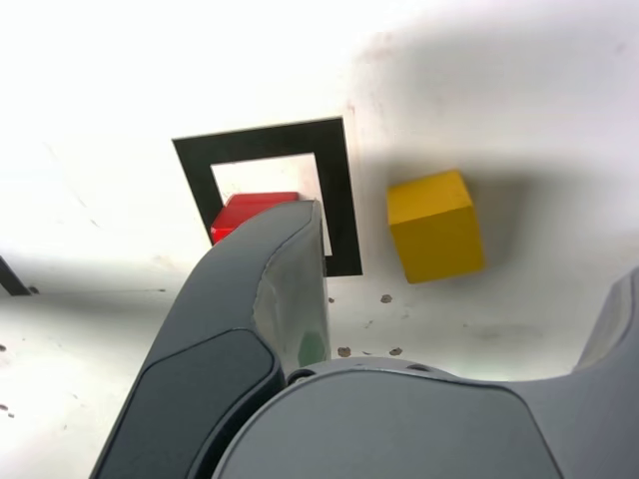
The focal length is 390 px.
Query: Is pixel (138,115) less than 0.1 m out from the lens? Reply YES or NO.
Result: NO.
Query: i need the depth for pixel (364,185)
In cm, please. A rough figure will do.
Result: ~22 cm.
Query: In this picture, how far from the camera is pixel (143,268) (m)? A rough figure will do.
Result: ~0.28 m.
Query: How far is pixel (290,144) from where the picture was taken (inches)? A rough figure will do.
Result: ~8 in.
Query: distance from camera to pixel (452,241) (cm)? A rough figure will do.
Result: ~19 cm.
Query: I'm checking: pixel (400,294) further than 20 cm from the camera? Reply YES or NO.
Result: YES.
